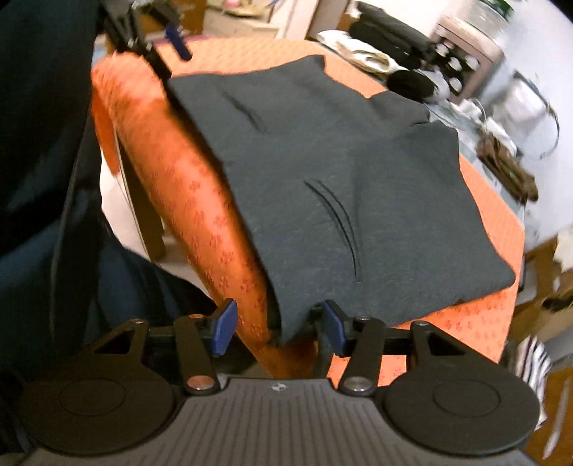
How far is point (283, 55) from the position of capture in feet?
1.671

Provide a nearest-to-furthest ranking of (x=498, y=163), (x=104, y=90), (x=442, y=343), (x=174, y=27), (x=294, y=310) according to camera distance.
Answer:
(x=442, y=343), (x=294, y=310), (x=174, y=27), (x=104, y=90), (x=498, y=163)

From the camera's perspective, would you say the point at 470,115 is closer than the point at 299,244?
No

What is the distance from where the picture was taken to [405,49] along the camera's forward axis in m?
0.555

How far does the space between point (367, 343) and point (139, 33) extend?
325 mm

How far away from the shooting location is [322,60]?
44.1 centimetres

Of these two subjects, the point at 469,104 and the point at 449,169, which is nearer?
the point at 449,169

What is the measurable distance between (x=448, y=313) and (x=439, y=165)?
0.222 meters

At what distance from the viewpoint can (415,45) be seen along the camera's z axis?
1.733 feet

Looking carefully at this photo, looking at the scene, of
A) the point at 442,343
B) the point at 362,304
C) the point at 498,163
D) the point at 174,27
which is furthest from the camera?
the point at 498,163

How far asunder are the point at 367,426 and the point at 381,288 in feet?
0.593

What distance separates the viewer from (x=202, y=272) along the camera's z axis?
22.4 cm

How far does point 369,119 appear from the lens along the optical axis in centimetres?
36.4

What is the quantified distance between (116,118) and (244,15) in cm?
317.9

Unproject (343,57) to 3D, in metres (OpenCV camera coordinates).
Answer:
(0.181, -0.532, 0.622)

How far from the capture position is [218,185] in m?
0.248

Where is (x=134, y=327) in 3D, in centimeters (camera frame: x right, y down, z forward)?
(-5.1, 3.0, 7.9)

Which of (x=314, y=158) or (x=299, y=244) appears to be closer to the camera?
(x=299, y=244)

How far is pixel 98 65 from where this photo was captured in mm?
364

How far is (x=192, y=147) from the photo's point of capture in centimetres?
26.8

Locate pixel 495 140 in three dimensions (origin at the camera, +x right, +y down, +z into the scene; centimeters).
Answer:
(64.2, -30.1, 55.9)

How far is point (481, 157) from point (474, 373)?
2.356 ft

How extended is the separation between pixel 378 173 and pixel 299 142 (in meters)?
0.102
